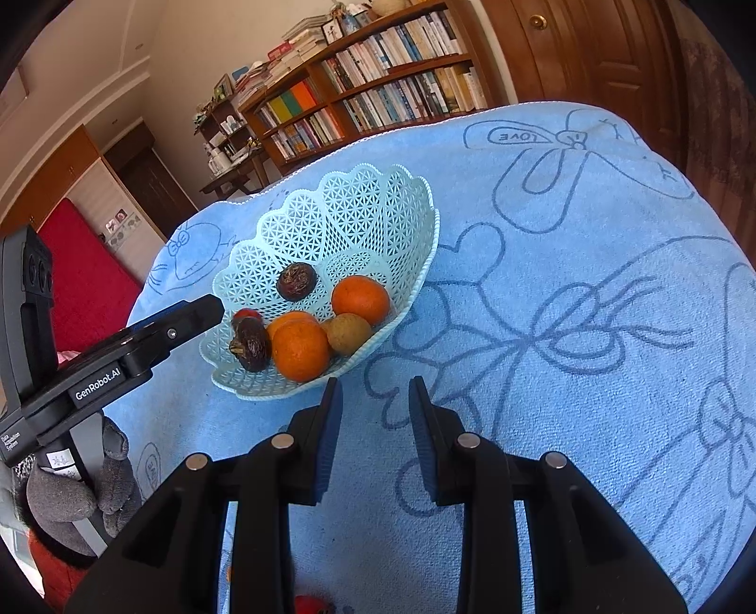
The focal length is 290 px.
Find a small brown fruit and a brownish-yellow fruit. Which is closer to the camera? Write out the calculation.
Small brown fruit: at (297, 280), depth ~ 24.7 cm
Brownish-yellow fruit: at (347, 331), depth ~ 16.9 cm
Comparison: 16.9 < 24.7
Answer: brownish-yellow fruit
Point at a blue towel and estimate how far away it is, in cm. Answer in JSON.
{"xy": [584, 314], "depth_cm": 14.2}
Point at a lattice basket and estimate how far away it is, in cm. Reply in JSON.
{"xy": [371, 222], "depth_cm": 26.1}
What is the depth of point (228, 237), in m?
0.475
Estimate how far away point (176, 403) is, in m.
0.262
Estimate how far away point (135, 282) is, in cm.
252.3
